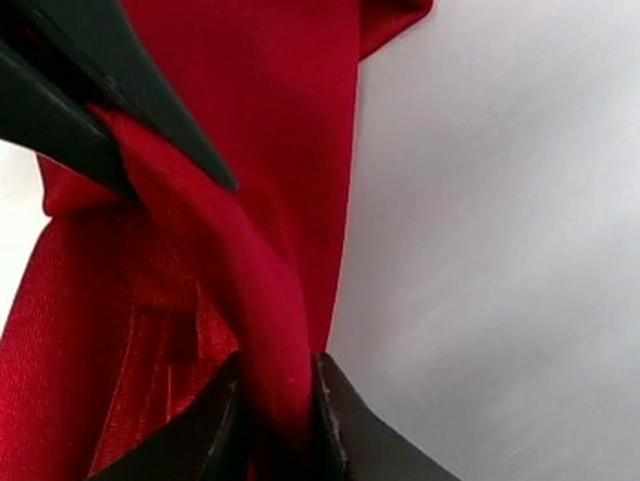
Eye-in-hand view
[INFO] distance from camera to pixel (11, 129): 3.7 in.
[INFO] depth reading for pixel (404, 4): 6.9 in.
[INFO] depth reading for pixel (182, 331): 6.0 in.
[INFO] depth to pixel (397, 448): 3.8 in.
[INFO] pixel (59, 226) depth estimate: 6.3 in.
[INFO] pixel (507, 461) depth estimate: 5.6 in.
